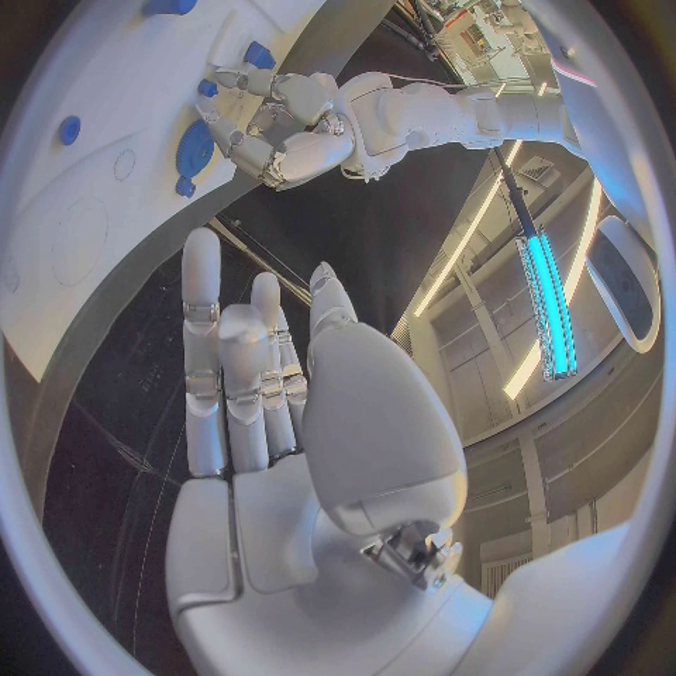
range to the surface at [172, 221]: 186 millimetres
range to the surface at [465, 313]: 2499 millimetres
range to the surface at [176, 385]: 526 millimetres
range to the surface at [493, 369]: 1945 millimetres
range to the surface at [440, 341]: 2814 millimetres
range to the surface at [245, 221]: 806 millimetres
